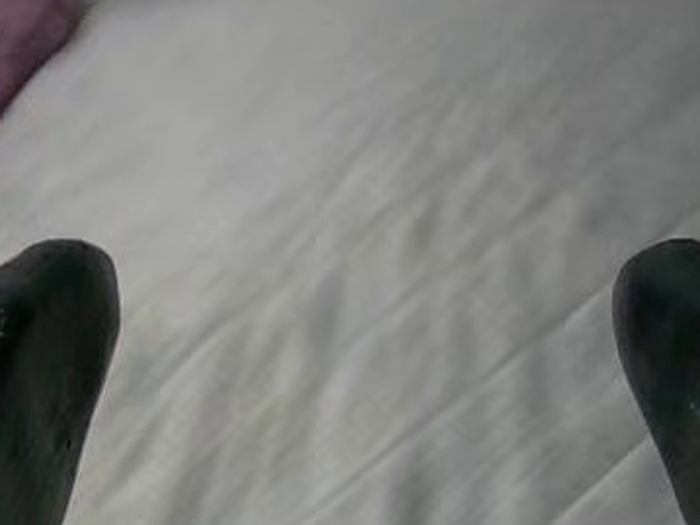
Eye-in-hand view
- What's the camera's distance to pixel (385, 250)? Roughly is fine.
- Approx. 63 centimeters
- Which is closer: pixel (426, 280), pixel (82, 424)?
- Pixel (82, 424)
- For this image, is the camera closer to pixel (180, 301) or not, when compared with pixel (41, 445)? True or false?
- False
